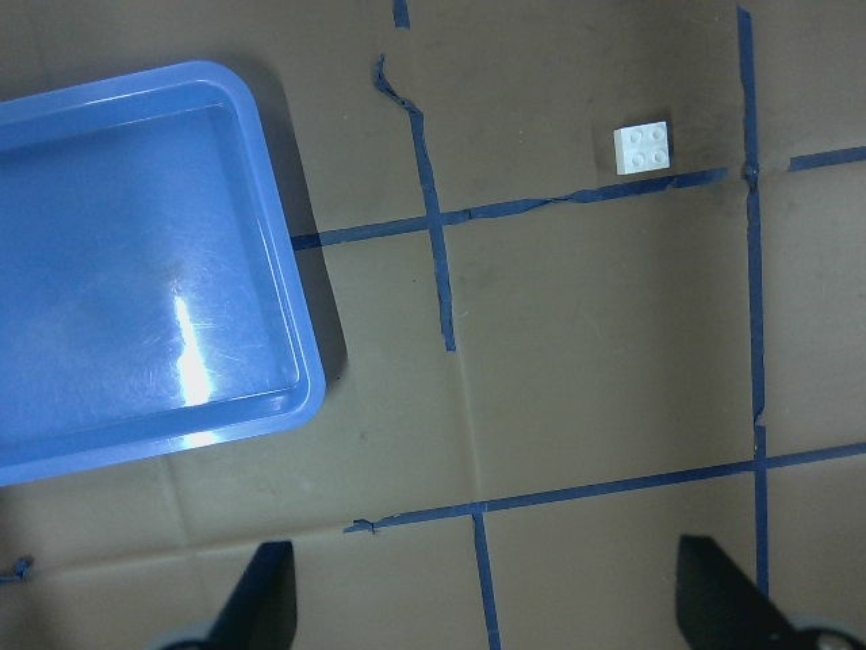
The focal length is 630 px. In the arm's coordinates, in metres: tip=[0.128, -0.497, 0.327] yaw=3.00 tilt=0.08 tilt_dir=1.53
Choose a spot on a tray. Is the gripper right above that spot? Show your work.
Tray: pixel (135, 271)
Spot straight below the gripper: (448, 325)
Gap right in the image ~ -0.236 m
Gap up in the image ~ 0.046 m
Image right, in the arm's axes = (cos(yaw), sin(yaw)) = (cos(3.00), sin(3.00)) = (-0.990, 0.141)
Image up, in the arm's axes = (-sin(yaw), cos(yaw)) = (-0.141, -0.990)
Move = gap right * image right + gap up * image up = -0.236 * (-0.990, 0.141) + 0.046 * (-0.141, -0.990) = (0.227, -0.079) m
Goal = tip + move = (0.128, -0.497) + (0.227, -0.079) = (0.355, -0.576) m
Length of the move = sqrt(0.227**2 + (-0.079)**2) = 0.240 m
Lined up (within 0.02 m)? 0.240 >= 0.02, so no
